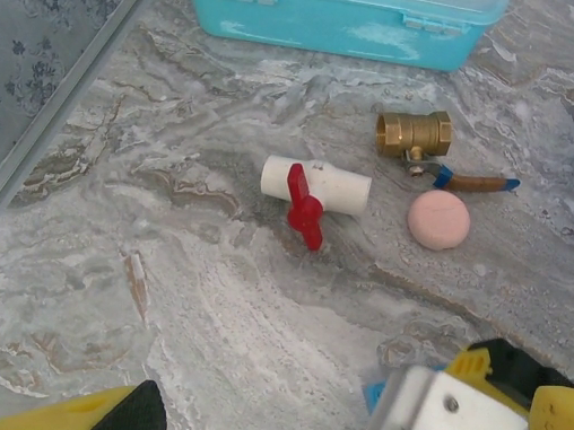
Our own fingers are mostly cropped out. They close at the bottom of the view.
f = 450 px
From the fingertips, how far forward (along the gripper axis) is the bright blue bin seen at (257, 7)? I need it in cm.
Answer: 34.2 cm more.
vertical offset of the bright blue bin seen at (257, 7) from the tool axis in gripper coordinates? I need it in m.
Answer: In the tool frame, the vertical correction needed to align with the bright blue bin seen at (257, 7) is 0.092 m up.
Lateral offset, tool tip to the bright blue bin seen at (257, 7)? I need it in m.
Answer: Close to 0.071 m to the left.
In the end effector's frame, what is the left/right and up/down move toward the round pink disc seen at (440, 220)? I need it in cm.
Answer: It's 7.7 cm to the right and 6.1 cm down.
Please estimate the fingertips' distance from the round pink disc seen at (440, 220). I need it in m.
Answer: 0.271 m away.
